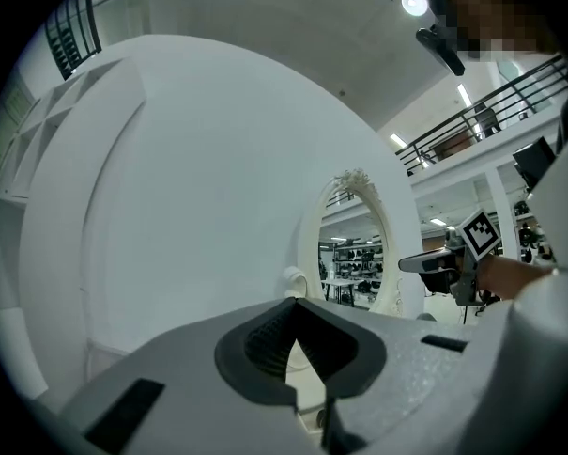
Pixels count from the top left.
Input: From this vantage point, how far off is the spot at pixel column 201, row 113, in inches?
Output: Around 18.4 in.
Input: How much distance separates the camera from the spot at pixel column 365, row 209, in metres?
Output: It's roughly 0.627 m from the lens.
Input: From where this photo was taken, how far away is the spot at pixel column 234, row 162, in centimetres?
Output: It's roughly 47.6 cm from the lens.
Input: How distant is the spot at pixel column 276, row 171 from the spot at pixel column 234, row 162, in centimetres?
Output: I'd say 16.0 cm.
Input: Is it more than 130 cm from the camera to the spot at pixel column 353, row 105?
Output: yes
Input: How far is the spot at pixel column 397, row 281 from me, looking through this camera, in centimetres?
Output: 55.8 cm, roughly.
